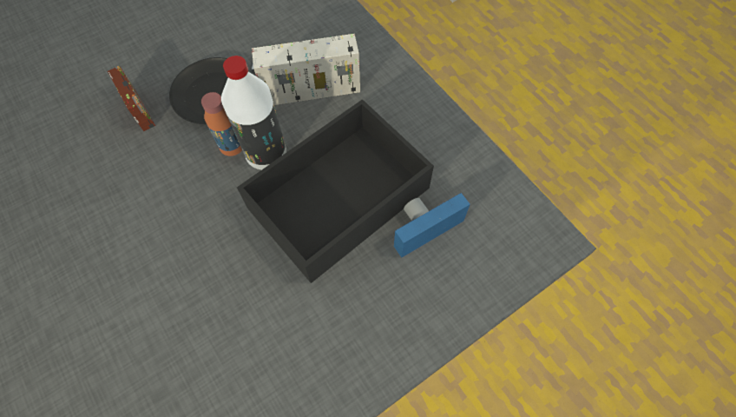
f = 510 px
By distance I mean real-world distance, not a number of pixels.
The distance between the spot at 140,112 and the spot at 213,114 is 16.5 cm.
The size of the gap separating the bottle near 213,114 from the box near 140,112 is 12.2 cm.
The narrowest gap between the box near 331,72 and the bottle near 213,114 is 7.3 cm.
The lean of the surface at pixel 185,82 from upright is 64 deg.
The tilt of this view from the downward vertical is 26 deg.
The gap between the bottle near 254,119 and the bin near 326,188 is 3.2 cm.
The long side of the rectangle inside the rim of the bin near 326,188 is 22.9 cm.
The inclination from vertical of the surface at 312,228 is 90 deg.
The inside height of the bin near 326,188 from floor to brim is 6.4 cm.
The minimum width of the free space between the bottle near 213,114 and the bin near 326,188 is 9.4 cm.
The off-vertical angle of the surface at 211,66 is 62 deg.
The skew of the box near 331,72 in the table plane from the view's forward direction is 81 deg.
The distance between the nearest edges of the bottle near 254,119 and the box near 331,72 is 5.9 cm.
